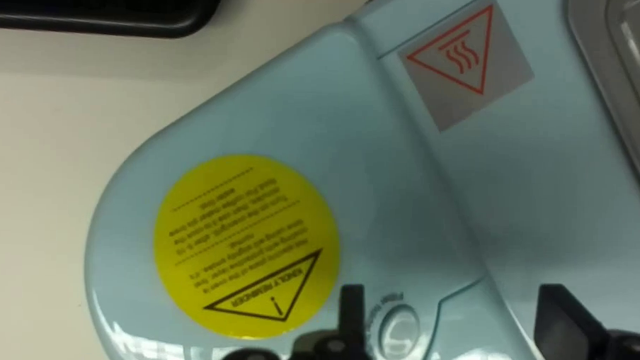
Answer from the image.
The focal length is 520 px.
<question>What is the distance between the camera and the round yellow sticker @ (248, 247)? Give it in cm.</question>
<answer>17.6</answer>
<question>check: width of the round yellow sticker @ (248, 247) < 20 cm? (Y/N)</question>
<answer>Y</answer>
